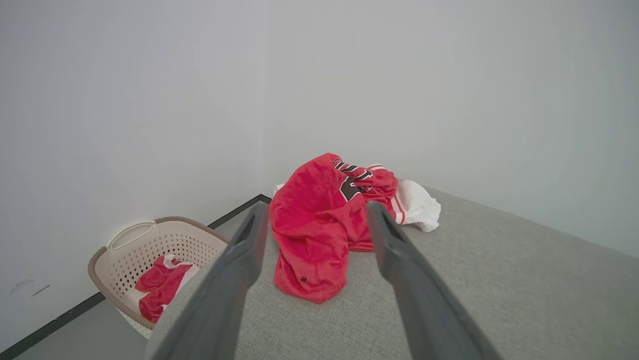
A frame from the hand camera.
Judging by eye, the surface at (x=361, y=277) is 29.3 centimetres from the camera.
The segment joining the surface at (x=394, y=139) and the surface at (x=443, y=158) has a length of 13.6 centimetres.
From the viewpoint of this photo, the surface at (x=71, y=286) is 51.5 centimetres away.
The distance between the lens and the surface at (x=394, y=139) is 68.7 centimetres.
Checking the surface at (x=512, y=108) against the surface at (x=443, y=158), the farther from the camera turns out to be the surface at (x=443, y=158).
